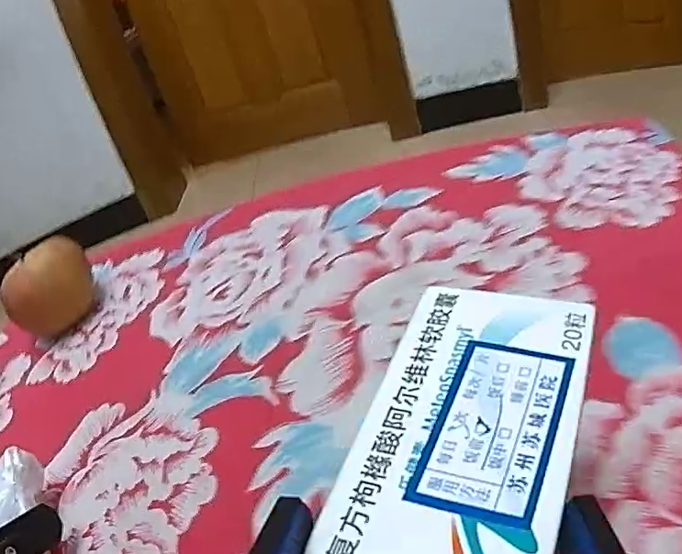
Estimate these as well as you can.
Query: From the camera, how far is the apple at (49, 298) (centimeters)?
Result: 34.8 centimeters
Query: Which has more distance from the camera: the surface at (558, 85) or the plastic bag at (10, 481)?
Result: the surface at (558, 85)
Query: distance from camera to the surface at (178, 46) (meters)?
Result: 1.903 meters
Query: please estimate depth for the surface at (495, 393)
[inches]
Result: 4.8 inches
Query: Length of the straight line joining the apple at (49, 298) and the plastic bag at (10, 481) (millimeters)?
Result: 157 millimeters
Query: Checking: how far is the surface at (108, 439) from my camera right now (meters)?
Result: 0.268 meters
